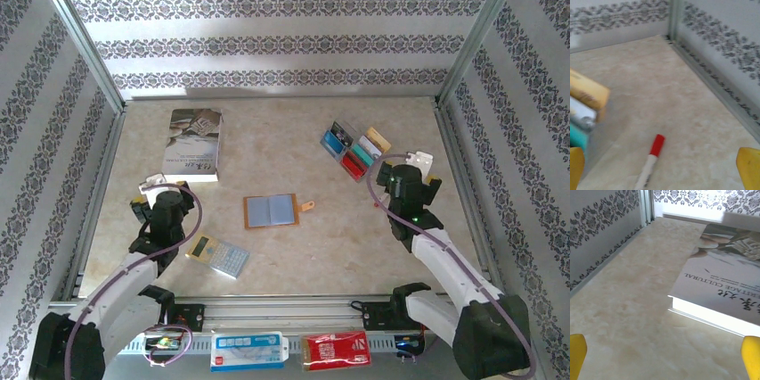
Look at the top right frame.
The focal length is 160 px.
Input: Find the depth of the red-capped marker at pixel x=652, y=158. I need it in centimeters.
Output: 24.2 centimeters
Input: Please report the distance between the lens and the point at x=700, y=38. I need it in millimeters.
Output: 467 millimeters
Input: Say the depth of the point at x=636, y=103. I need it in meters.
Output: 0.332 meters
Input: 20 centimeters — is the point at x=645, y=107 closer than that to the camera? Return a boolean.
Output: False
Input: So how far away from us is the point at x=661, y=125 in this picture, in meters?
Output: 0.300 meters
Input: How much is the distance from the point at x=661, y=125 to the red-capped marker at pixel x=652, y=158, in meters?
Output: 0.072 meters
